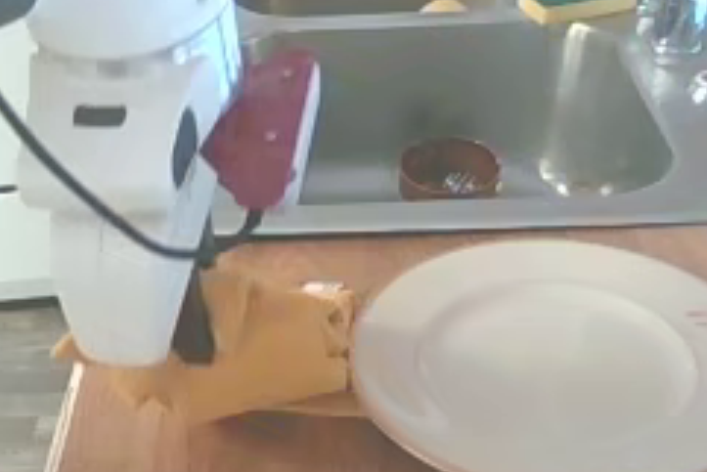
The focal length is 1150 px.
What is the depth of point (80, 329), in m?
0.479
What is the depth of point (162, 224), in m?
0.453
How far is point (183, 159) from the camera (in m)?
0.451
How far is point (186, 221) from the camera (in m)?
0.517
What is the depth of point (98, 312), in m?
0.469
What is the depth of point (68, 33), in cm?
44.9
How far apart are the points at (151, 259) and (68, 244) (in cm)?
3.4
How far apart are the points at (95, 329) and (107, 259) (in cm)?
3.8
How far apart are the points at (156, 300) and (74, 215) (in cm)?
4.8
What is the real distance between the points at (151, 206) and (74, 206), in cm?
3.1
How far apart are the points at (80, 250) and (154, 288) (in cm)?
3.3
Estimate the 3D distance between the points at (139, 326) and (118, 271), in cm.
2.9
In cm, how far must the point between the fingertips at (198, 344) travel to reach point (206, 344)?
1.9
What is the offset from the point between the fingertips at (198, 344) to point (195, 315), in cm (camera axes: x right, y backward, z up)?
-0.2, 4.0, 1.9
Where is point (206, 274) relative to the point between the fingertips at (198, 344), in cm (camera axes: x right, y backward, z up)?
0.4, 3.6, 4.0
